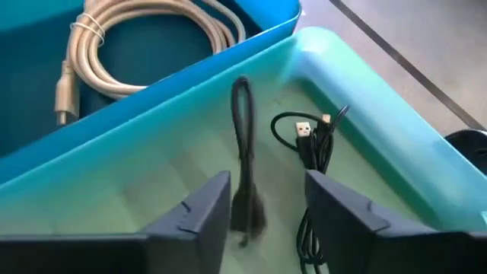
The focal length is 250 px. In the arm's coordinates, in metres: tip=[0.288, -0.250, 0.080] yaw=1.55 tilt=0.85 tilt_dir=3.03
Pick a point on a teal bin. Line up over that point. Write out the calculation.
Teal bin: at (100, 190)
Where the gripper would land: (251, 213)
Error right in the image ≈ -0.112 m
Error up in the image ≈ 0.015 m
Image right, in the arm's axes = (cos(yaw), sin(yaw)) = (cos(1.55), sin(1.55)) = (0.021, 1.000)
Image up, in the arm's axes = (-sin(yaw), cos(yaw)) = (-1.000, 0.021)
Move = error right · image right + error up · image up = -0.112 · (0.021, 1.000) + 0.015 · (-1.000, 0.021) = (-0.017, -0.112) m
Goal = tip + move = (0.288, -0.250) + (-0.017, -0.112) = (0.271, -0.362) m
Distance to move = √((-0.017)² + (-0.112)²) = 0.113 m
Lined up before moving (within 0.02 m)? 0.113 ≥ 0.02, so no
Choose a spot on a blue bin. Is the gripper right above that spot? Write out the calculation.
Blue bin: at (34, 20)
Where the gripper would land: (251, 213)
Error right in the image ≈ -0.211 m
Error up in the image ≈ 0.173 m
Image right, in the arm's axes = (cos(yaw), sin(yaw)) = (cos(1.55), sin(1.55)) = (0.021, 1.000)
Image up, in the arm's axes = (-sin(yaw), cos(yaw)) = (-1.000, 0.021)
Move = error right · image right + error up · image up = -0.211 · (0.021, 1.000) + 0.173 · (-1.000, 0.021) = (-0.177, -0.207) m
Goal = tip + move = (0.288, -0.250) + (-0.177, -0.207) = (0.111, -0.457) m
Distance to move = √((-0.177)² + (-0.207)²) = 0.272 m
Lined up (within 0.02 m)? 0.272 ≥ 0.02, so no
